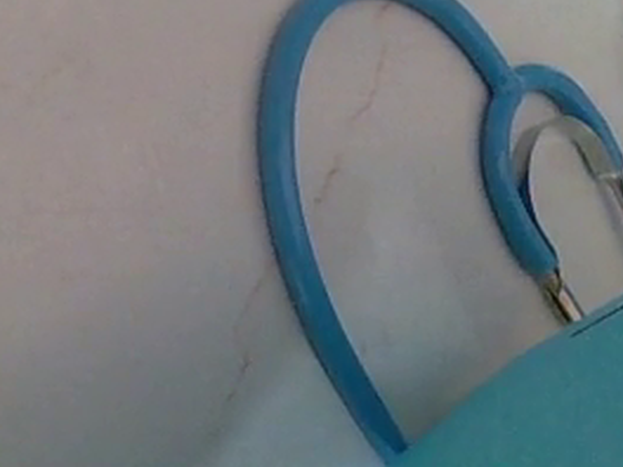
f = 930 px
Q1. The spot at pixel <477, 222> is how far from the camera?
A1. approx. 12.1 inches

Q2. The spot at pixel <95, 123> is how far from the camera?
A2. approx. 8.5 inches

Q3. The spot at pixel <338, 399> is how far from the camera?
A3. approx. 10.1 inches

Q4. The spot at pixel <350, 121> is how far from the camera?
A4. approx. 10.8 inches

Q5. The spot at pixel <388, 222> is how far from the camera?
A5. approx. 11.0 inches

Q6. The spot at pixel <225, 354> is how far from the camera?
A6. approx. 9.1 inches

